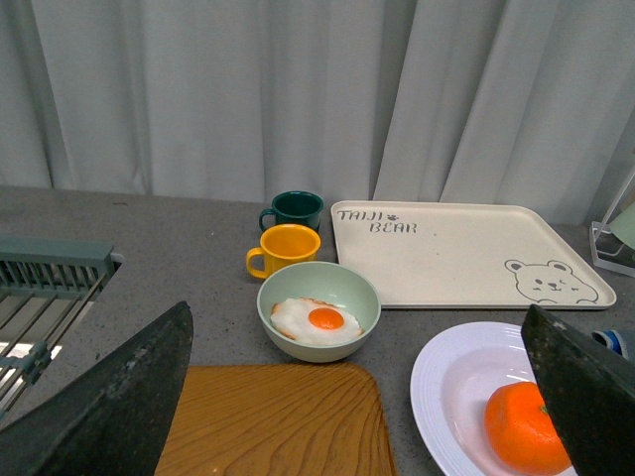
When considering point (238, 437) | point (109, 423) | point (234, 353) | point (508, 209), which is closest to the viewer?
point (109, 423)

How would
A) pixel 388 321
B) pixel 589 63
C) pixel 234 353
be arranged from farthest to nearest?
pixel 589 63 → pixel 388 321 → pixel 234 353

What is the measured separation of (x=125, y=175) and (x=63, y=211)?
0.118 metres

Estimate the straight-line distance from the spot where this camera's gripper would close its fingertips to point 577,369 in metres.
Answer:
0.049

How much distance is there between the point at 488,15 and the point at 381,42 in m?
0.154

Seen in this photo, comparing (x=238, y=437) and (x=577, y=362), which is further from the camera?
(x=238, y=437)

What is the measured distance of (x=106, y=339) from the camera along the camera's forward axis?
43.9 cm

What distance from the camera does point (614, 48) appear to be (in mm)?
562

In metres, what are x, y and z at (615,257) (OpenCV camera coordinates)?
(0.471, 0.021, 0.618)

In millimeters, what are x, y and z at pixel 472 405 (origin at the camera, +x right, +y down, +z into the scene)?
(155, 161, 392)

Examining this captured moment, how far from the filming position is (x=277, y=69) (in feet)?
1.976

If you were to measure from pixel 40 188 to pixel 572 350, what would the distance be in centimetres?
88.2

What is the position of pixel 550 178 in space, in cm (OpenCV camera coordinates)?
(40.2, -11.2, 67.7)

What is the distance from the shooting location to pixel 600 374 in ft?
0.241

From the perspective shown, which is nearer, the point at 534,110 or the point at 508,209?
the point at 534,110

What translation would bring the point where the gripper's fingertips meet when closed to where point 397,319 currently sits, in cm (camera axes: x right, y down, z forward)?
(9.0, 7.6, 39.1)

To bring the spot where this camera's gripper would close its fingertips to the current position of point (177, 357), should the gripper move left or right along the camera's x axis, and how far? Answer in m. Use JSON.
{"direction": "left", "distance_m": 0.042}

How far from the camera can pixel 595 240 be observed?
0.651 m

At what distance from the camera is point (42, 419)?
62mm

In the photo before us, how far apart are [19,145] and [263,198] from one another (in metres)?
0.432

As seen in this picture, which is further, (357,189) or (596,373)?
(357,189)

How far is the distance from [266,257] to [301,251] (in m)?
0.058

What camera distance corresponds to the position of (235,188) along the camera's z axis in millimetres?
712

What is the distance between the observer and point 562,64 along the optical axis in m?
0.581

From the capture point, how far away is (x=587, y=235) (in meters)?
0.698

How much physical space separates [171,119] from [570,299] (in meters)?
0.659

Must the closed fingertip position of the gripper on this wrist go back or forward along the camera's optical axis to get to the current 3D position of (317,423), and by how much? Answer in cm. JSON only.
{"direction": "forward", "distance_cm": 25.2}
